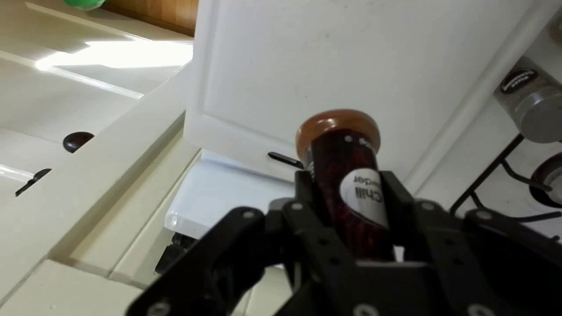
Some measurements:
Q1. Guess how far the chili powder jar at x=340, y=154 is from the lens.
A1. 161 mm

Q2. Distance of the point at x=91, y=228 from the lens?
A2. 421 mm

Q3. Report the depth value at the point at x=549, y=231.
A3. 449 mm

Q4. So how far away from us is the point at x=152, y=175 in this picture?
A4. 522 mm

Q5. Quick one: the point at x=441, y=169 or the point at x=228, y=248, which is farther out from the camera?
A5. The point at x=441, y=169

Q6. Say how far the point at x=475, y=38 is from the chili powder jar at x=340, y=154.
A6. 200 mm

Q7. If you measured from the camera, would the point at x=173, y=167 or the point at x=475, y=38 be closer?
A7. The point at x=475, y=38

